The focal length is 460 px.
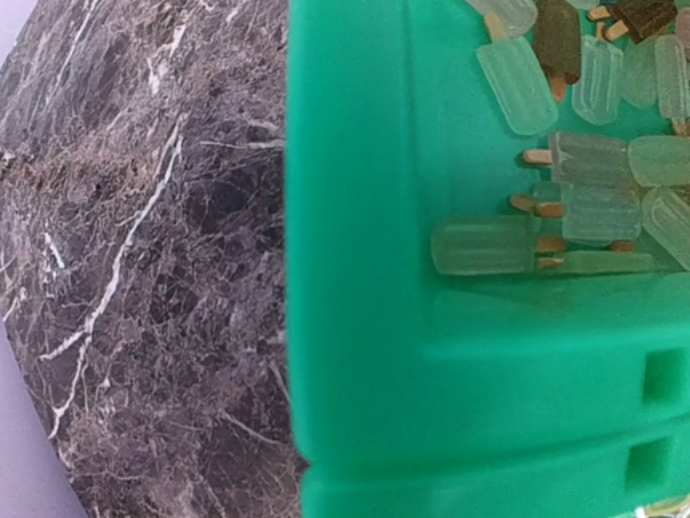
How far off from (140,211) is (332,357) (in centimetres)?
24.3

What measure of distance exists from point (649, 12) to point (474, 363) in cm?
13.8

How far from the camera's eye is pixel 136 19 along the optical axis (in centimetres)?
25.4

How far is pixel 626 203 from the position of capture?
0.109 m

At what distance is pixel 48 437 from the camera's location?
0.315m

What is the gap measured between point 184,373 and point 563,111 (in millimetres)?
216

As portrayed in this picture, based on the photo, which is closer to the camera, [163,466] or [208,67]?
[208,67]

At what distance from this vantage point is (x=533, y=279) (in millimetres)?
107

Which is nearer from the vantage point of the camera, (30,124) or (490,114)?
(490,114)

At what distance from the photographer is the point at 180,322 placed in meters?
0.234

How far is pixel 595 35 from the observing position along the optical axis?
11.2cm

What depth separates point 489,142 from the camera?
11.2 centimetres

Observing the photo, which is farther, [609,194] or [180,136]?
[180,136]

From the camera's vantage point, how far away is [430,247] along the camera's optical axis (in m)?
0.109

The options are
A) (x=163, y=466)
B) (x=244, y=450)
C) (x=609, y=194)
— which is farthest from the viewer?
(x=163, y=466)

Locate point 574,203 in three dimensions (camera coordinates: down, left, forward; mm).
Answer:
(-15, -60, 109)

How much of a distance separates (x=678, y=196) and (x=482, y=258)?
0.221 ft

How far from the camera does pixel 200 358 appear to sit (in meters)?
0.228

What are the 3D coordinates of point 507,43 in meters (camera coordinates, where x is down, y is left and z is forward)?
(-0.059, -0.044, 0.111)

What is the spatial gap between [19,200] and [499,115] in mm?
382

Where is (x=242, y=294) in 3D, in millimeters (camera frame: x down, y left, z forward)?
(17, 49, 215)

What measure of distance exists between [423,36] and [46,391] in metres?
0.371

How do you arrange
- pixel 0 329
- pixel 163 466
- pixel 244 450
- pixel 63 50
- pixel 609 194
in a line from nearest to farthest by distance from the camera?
pixel 609 194
pixel 244 450
pixel 163 466
pixel 63 50
pixel 0 329
